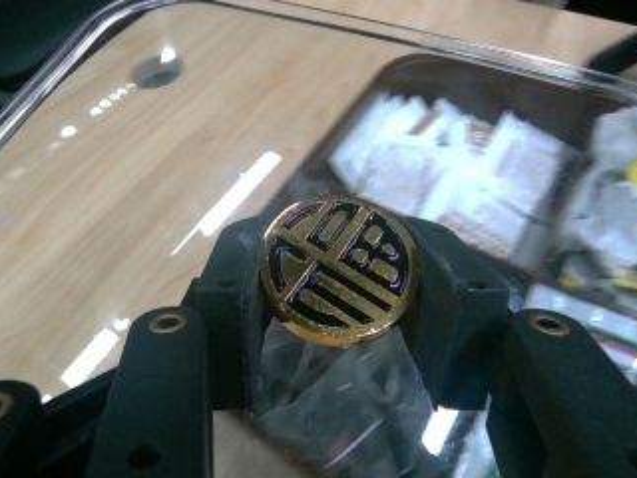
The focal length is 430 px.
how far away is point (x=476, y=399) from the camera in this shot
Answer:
3.2 inches or so.
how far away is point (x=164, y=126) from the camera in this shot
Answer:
13.8 inches or so.
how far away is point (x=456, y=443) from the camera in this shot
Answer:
6.8 inches or so.
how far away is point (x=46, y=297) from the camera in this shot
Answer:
10.5 inches or so.
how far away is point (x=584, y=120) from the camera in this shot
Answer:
10.6 inches or so.
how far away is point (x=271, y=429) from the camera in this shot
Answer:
6.7 inches or so.
